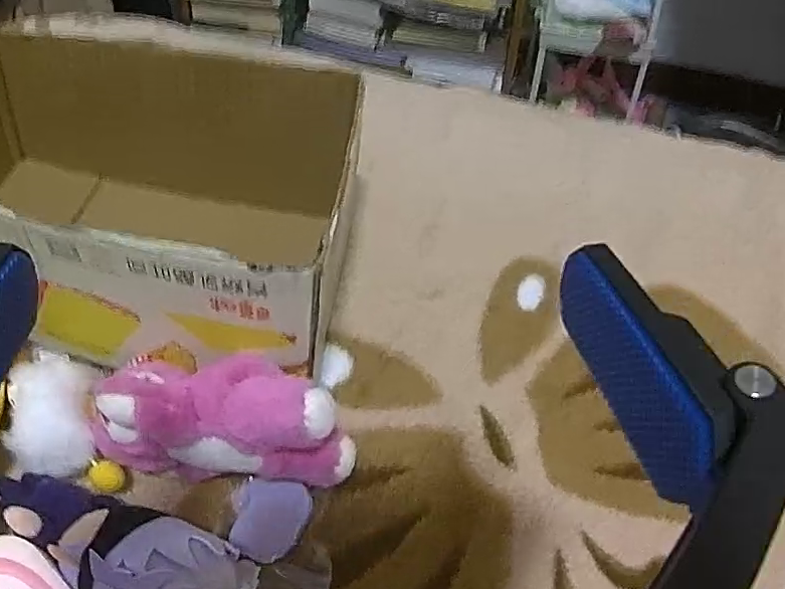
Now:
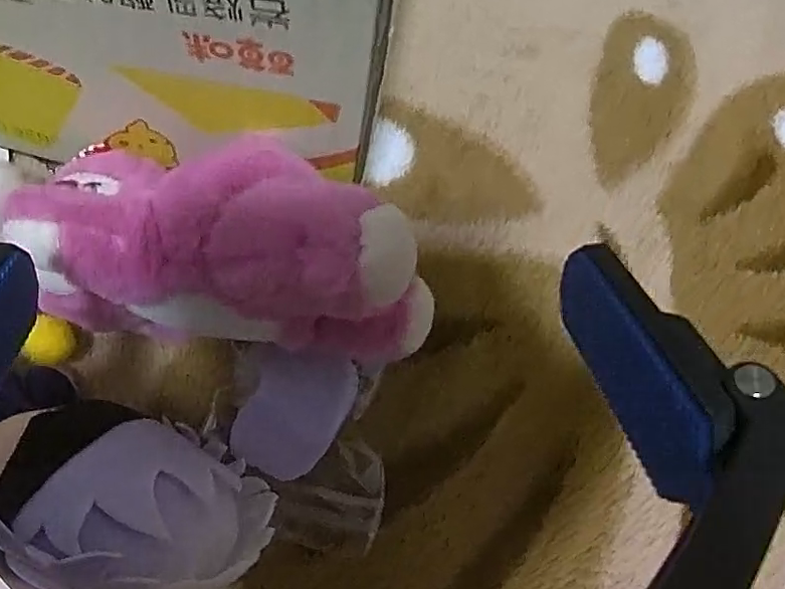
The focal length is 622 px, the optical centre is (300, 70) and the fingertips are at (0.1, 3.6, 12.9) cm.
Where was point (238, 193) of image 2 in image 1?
[238, 383]
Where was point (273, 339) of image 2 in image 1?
[257, 470]
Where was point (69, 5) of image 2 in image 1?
[143, 279]
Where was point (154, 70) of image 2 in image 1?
[189, 315]
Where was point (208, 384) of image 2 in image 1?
[214, 508]
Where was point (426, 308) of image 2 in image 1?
[352, 450]
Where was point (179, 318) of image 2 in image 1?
[200, 457]
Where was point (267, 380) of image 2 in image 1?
[254, 499]
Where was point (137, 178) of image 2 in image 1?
[174, 376]
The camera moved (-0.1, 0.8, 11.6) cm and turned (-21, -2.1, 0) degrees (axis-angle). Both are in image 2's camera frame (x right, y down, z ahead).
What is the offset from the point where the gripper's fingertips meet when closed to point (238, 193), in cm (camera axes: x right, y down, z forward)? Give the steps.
In image 1: (238, 383)
Lens distortion: too large to triangulate
Depth by eye ≈ 12.8 cm
Right of the camera = (x − centre x) × depth ÷ focal length = (238 − 300) × 12.8 ÷ 622 = -1.3 cm
Down from the camera = (y − centre y) × depth ÷ focal length = (193 − 70) × 12.8 ÷ 622 = 2.5 cm
From the fingertips = (right, down, depth) − fingertips = (-1.3, 2.5, 12.8) − (0.1, 3.6, 12.9) = (-1.4, -1.1, -0.1) cm
Between the fingers? maybe
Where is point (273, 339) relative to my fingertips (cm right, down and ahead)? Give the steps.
In image 1: (257, 470)
Lens distortion: too large to triangulate
Depth by eye ≈ 14.2 cm
Right of the camera ≈ -0.6 cm
Down from the camera ≈ 6.6 cm
From the fingertips = (right, down, depth) − fingertips = (-0.6, 6.6, 14.2) − (0.1, 3.6, 12.9) = (-0.7, 3.0, 1.3) cm
Between the fingers? no
